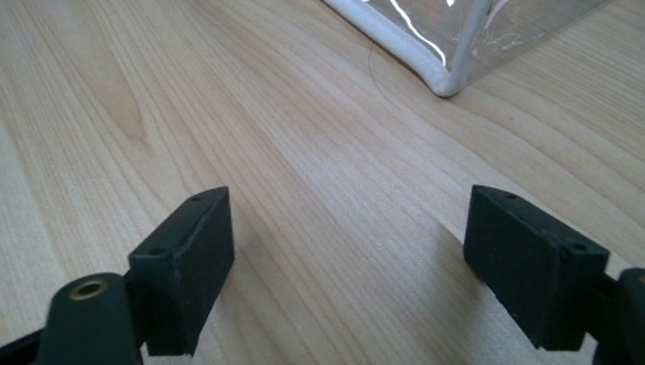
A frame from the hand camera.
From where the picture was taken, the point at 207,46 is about 6.0 in away.
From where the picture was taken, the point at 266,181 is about 4.6 in away.
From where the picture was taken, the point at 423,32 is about 6.1 in away.
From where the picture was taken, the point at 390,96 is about 5.4 in away.
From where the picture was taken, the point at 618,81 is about 5.6 in away.
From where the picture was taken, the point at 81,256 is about 4.1 in away.
